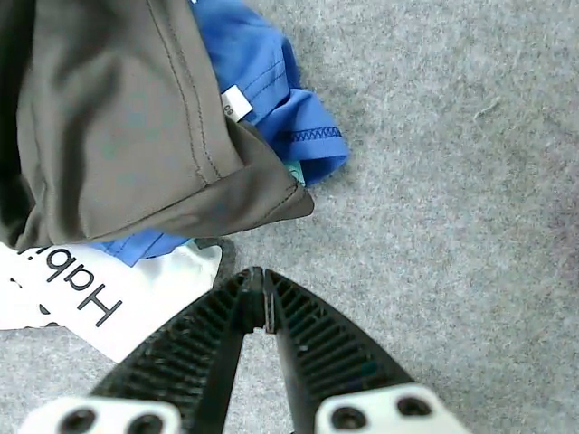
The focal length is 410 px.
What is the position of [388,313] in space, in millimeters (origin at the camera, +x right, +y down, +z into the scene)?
(73, 66, 271)

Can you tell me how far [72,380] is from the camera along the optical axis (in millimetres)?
295

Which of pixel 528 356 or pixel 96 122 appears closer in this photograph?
pixel 96 122

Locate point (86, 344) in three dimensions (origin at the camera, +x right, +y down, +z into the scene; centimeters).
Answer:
(-13.4, 9.3, 29.0)

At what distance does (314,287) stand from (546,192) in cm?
15.6

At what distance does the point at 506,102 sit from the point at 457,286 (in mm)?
117

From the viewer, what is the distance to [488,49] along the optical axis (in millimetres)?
245

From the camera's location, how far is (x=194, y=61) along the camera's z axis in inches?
6.89

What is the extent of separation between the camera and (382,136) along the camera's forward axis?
0.256m

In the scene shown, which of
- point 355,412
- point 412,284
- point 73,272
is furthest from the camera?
point 412,284

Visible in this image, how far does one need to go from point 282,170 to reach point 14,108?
0.122m

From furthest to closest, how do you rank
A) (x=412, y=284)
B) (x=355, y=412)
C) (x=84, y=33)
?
(x=412, y=284), (x=84, y=33), (x=355, y=412)

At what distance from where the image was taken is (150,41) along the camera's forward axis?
178 mm

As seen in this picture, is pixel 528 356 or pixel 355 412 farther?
pixel 528 356

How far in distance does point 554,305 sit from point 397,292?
9.9 centimetres

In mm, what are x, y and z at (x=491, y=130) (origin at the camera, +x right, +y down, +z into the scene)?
(130, -50, 251)

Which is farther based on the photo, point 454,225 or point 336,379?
point 454,225

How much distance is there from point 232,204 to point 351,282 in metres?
0.116

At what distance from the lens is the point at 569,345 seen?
0.266 meters

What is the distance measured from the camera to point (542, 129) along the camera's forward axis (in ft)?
0.816

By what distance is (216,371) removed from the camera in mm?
91

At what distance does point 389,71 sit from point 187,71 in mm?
132

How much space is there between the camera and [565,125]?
248 mm
